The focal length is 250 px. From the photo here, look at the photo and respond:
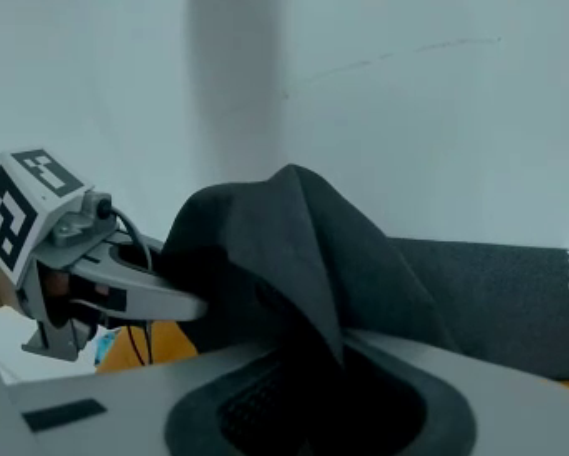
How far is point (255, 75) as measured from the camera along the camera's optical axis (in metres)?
0.411

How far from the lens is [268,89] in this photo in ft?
1.345

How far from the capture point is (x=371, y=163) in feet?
1.207

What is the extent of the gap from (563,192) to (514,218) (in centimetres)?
7.8

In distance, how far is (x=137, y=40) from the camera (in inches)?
21.75

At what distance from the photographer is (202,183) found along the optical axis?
0.707m

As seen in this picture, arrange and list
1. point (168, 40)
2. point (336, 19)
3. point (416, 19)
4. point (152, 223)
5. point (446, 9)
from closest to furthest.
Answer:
point (446, 9), point (416, 19), point (336, 19), point (168, 40), point (152, 223)

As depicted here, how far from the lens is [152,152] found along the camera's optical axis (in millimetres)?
794

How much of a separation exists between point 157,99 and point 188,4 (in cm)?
28.9

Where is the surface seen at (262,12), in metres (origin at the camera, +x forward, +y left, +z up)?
(0.331, 0.053, 0.350)

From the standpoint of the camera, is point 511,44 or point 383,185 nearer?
point 511,44

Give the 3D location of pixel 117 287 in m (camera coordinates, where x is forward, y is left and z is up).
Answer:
(0.160, 0.112, -0.041)

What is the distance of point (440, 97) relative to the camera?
0.822ft

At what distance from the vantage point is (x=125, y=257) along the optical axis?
21.4 centimetres

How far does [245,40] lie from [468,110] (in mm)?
388

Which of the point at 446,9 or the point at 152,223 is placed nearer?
the point at 446,9

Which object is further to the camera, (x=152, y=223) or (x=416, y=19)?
(x=152, y=223)

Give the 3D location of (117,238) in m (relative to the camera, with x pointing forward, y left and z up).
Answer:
(0.205, 0.144, -0.012)

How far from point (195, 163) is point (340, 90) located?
477mm

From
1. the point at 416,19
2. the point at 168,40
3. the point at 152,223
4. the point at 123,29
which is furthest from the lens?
the point at 152,223

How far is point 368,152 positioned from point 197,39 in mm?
433

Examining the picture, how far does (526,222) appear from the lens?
0.837 ft

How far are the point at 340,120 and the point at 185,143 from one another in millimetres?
467
